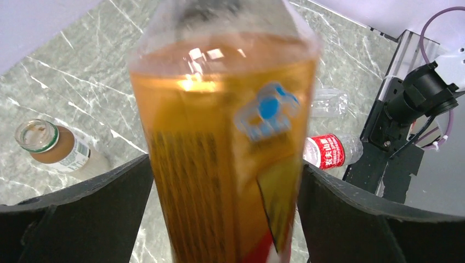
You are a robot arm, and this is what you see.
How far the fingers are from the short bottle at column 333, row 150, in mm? Estimated at 324 mm.
